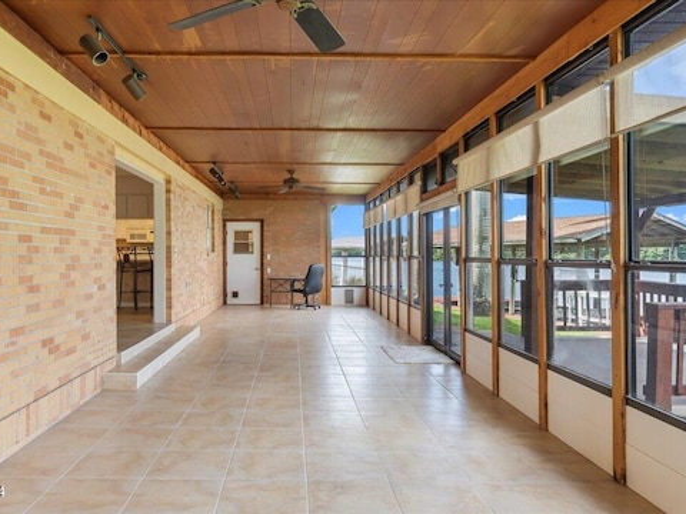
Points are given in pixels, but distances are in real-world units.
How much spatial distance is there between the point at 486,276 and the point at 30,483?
3.74 m

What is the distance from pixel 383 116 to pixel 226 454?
11.2ft

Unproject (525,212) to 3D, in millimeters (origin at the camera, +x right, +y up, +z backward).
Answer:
(1382, 346, -3506)

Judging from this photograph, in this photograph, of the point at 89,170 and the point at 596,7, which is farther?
the point at 89,170

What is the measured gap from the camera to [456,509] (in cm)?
215

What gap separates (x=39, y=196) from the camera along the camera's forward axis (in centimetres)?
264

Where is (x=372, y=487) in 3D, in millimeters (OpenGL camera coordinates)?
(145, -1203, -2291)

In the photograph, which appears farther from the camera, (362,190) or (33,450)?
(362,190)

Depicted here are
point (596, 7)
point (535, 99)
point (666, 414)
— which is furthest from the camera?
point (535, 99)

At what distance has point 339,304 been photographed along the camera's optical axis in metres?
10.3

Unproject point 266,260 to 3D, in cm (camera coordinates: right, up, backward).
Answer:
(-187, -9, -1036)

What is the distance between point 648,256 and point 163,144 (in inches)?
197

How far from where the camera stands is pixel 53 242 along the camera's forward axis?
9.15 feet

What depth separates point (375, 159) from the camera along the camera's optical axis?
6.45 m

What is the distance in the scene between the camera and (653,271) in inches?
90.2

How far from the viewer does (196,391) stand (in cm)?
368

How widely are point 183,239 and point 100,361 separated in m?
3.21

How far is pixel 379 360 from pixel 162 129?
358 centimetres

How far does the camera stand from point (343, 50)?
3.00m

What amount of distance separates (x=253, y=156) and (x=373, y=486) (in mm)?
4806

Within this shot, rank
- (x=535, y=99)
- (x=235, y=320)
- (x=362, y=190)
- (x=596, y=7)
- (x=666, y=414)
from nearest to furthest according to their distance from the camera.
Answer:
(x=666, y=414), (x=596, y=7), (x=535, y=99), (x=235, y=320), (x=362, y=190)

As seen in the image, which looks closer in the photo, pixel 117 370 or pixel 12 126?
pixel 12 126

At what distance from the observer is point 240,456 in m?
2.55
